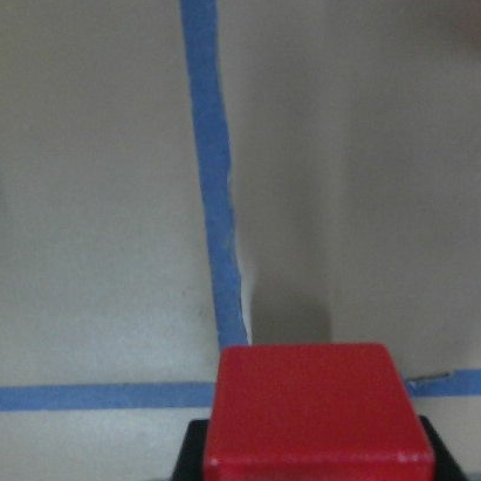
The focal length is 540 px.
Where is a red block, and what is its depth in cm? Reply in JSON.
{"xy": [317, 442], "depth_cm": 12.1}
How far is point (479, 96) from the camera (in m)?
0.150
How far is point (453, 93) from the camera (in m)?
0.150
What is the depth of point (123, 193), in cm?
16.7
